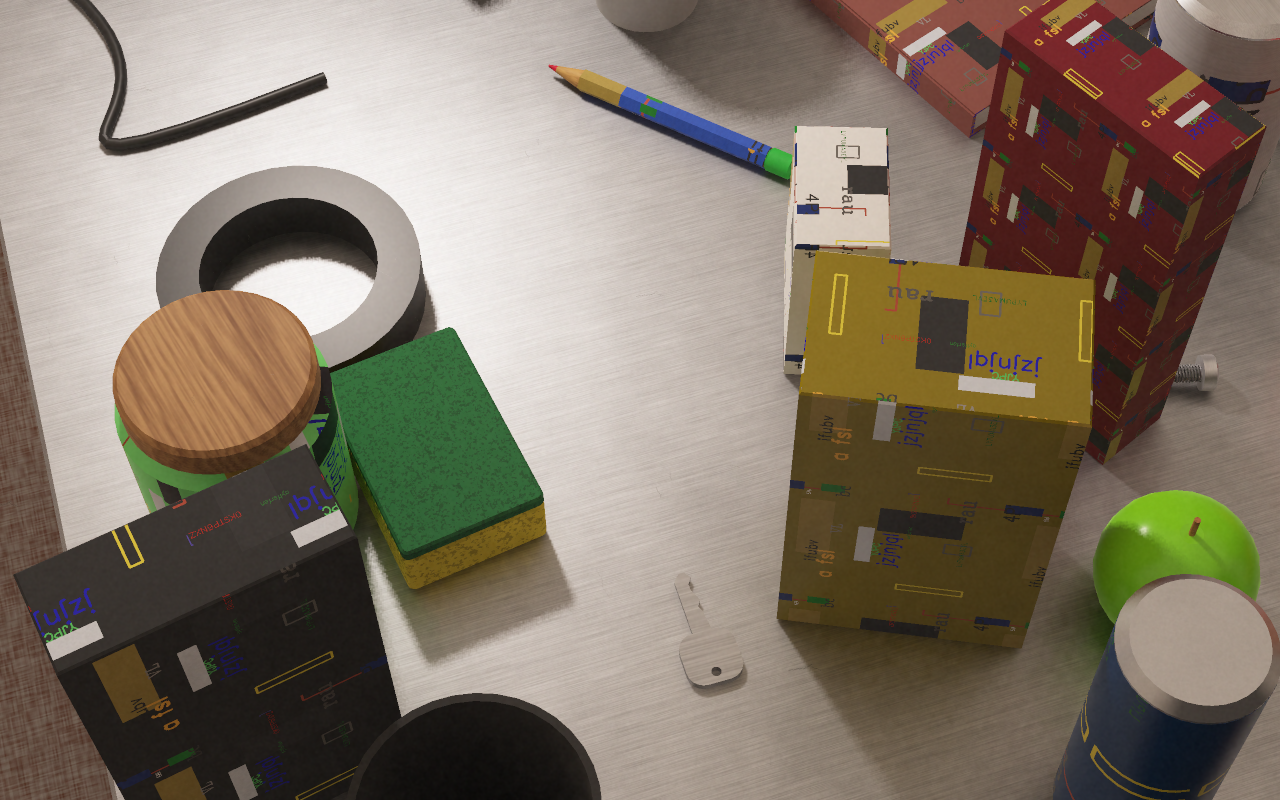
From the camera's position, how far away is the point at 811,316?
0.70m

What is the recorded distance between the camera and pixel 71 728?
1677 mm

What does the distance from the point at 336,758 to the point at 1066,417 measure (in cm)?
28.8

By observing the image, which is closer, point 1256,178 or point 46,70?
point 1256,178

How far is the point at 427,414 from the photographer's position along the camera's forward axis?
834 millimetres

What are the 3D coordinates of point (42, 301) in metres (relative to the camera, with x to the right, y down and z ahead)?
(-0.260, -0.043, 0.905)

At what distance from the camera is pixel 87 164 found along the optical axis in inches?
37.30

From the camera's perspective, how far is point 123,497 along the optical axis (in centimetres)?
84.9

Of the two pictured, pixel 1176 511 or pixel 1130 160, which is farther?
pixel 1176 511

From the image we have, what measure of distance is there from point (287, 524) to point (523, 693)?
0.18 metres

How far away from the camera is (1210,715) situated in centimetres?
64.8

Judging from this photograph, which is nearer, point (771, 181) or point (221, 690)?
point (221, 690)

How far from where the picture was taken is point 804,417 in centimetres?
69.4

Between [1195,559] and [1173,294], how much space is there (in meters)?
0.10

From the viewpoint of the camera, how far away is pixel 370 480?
2.680 ft

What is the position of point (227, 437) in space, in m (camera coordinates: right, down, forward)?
(-0.147, 0.013, 0.739)

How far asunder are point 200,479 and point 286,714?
0.317ft

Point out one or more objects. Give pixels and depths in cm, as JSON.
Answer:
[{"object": "can", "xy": [1172, 694], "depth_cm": 65.0}, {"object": "box", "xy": [934, 445], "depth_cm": 69.7}]
